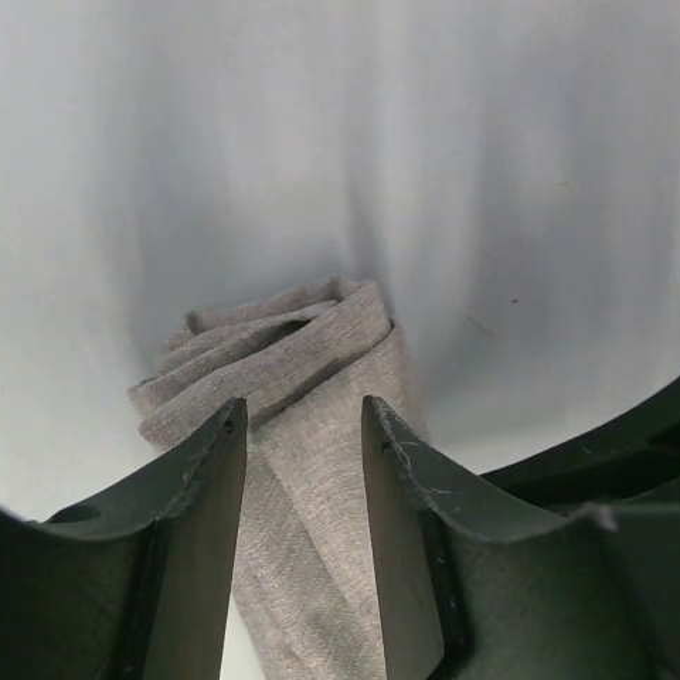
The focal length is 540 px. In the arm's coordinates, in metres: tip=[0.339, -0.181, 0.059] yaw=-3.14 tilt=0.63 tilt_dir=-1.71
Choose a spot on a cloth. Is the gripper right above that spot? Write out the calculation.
Cloth: at (302, 353)
Going straight down, the gripper lands at: (295, 389)
Offset right in the image ≈ 0.002 m
Offset up in the image ≈ 0.012 m
Image right, in the arm's axes = (cos(yaw), sin(yaw)) = (cos(-3.14), sin(-3.14)) = (-1.000, -0.002)
Image up, in the arm's axes = (-sin(yaw), cos(yaw)) = (0.002, -1.000)
Move = offset right · image right + offset up · image up = 0.002 · (-1.000, -0.002) + 0.012 · (0.002, -1.000) = (-0.002, -0.012) m
Goal = tip + move = (0.339, -0.181) + (-0.002, -0.012) = (0.337, -0.193) m
Length of the move = √((-0.002)² + (-0.012)²) = 0.012 m
Lined up (within 0.02 m)? 0.012 < 0.02, so yes
